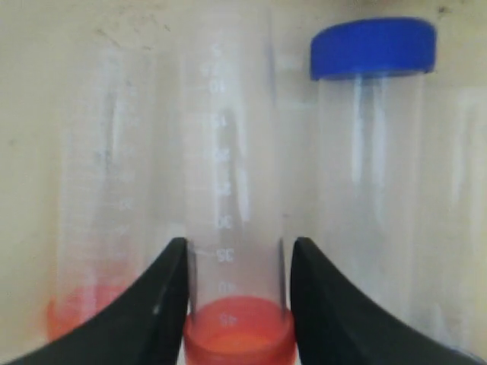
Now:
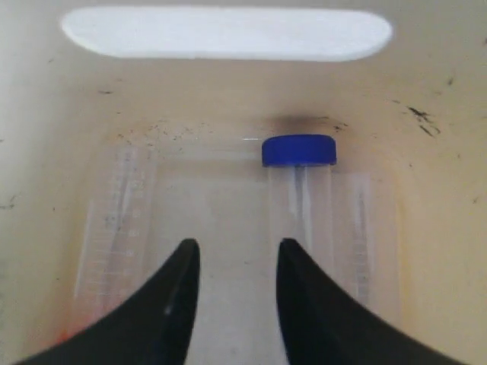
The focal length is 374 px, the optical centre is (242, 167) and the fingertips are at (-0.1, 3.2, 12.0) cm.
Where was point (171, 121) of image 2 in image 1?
[177, 7]
